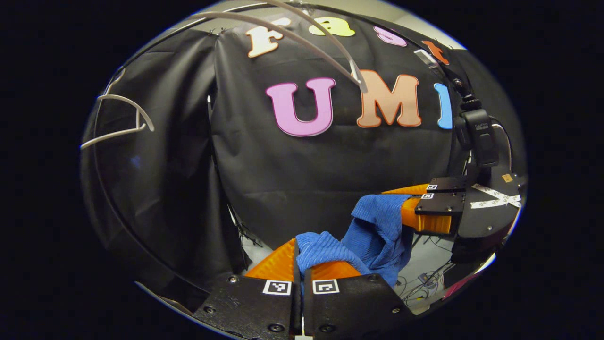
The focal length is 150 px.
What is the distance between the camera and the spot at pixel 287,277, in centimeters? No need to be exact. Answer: 7 cm
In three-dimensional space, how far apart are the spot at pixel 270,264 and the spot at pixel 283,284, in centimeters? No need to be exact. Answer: 3 cm
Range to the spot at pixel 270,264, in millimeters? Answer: 89 mm
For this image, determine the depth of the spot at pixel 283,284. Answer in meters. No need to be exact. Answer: 0.06 m
